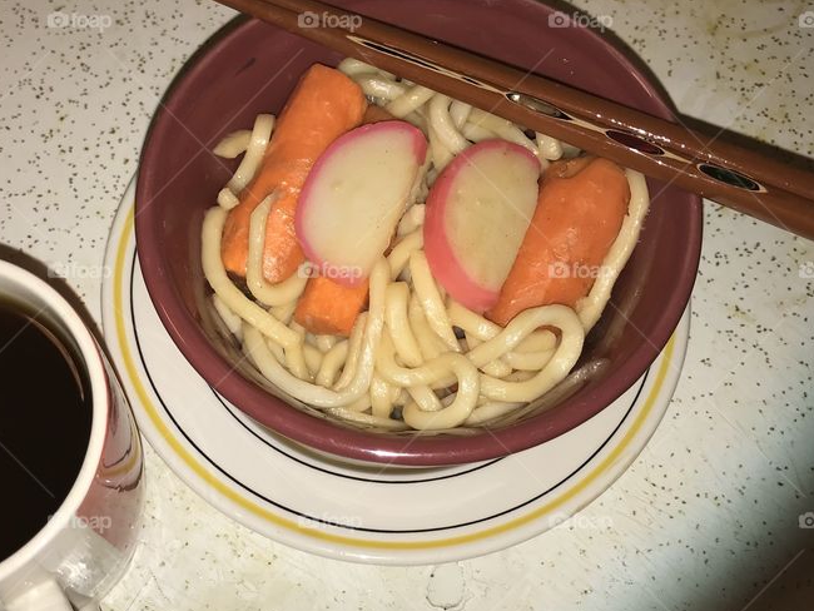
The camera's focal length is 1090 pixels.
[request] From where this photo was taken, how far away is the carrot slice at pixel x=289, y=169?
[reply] 12.5 in.
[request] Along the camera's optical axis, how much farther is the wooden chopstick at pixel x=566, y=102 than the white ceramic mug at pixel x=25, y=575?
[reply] 1.8 in.
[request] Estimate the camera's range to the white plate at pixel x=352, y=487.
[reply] 12.3 in.
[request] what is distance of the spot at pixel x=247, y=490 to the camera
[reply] 12.3 in.
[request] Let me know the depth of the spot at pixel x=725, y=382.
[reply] 13.8 in.
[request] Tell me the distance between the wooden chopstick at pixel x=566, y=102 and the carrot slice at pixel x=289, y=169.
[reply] 3.1 in.
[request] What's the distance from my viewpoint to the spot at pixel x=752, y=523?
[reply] 13.2 in.
